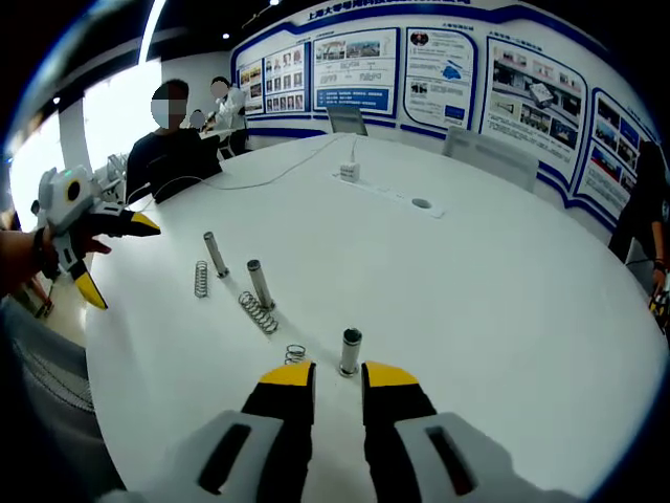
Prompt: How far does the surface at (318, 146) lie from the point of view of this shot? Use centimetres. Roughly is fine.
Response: Around 76 cm.

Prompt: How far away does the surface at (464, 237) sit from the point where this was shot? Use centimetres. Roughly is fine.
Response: It's about 32 cm away.

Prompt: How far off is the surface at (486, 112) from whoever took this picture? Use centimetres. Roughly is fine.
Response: Estimated at 124 cm.

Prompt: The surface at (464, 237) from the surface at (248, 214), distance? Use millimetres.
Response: That's roughly 362 mm.

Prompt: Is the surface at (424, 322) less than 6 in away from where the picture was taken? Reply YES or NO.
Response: NO.

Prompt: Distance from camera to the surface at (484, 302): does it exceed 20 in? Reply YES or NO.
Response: NO.

